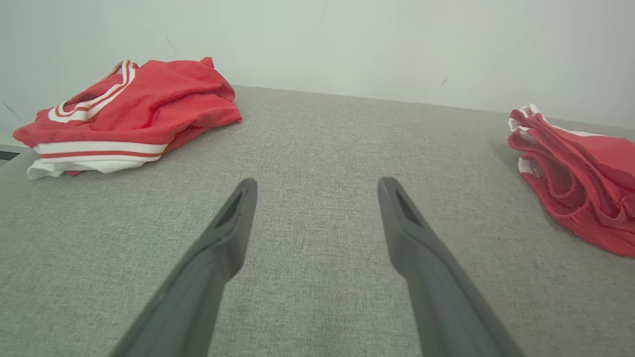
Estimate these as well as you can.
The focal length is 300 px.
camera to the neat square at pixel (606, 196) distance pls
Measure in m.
Around 0.226 m.
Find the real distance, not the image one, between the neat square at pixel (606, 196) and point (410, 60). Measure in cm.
Around 47.3 cm.
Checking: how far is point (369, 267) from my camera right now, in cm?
Around 21.1 cm.
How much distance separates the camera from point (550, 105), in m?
Around 0.651 m.
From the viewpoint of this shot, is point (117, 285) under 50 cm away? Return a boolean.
True
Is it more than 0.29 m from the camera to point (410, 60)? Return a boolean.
True
